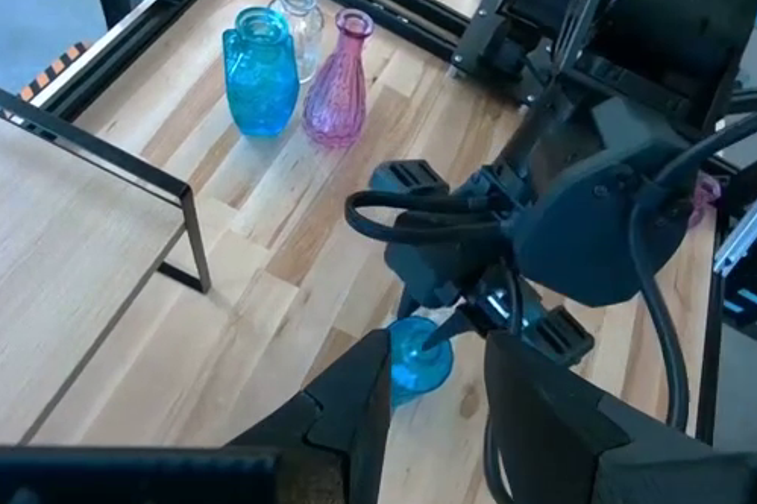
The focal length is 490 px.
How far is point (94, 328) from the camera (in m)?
0.28
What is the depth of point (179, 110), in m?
0.52
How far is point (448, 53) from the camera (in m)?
0.65
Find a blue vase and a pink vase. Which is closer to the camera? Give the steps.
Blue vase: pixel (257, 43), depth ≈ 43.9 cm
Pink vase: pixel (334, 108), depth ≈ 51.2 cm
Compare the depths: 43.9 < 51.2
Closer to the camera: blue vase
